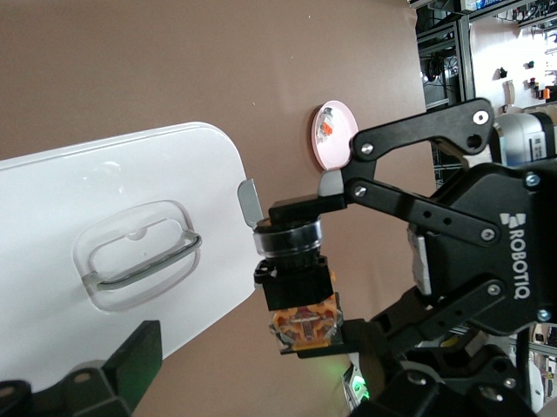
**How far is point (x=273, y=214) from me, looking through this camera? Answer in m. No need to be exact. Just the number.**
0.16

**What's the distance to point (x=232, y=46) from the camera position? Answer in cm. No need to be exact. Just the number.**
61

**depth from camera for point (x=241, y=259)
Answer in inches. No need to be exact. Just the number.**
17

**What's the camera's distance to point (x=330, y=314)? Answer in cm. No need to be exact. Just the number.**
16

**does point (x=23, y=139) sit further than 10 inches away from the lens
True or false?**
true

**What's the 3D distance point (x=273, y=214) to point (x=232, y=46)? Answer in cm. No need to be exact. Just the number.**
56

